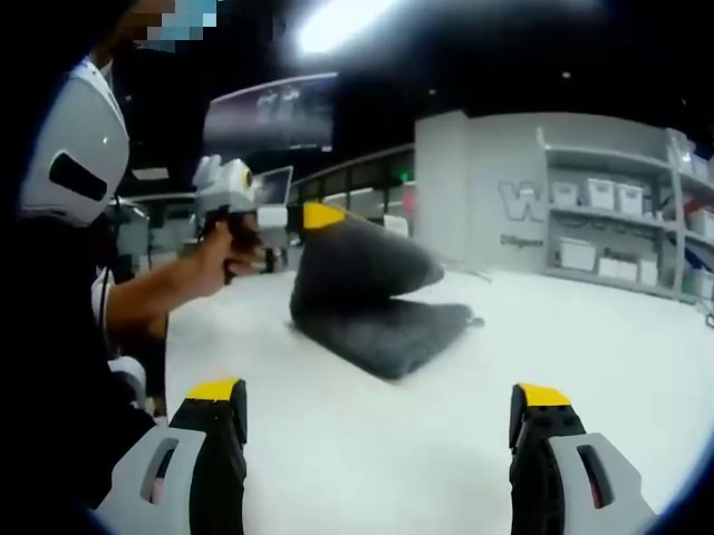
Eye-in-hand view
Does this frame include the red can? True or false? false
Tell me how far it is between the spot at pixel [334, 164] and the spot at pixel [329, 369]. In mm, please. 5188mm
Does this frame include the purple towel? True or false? false
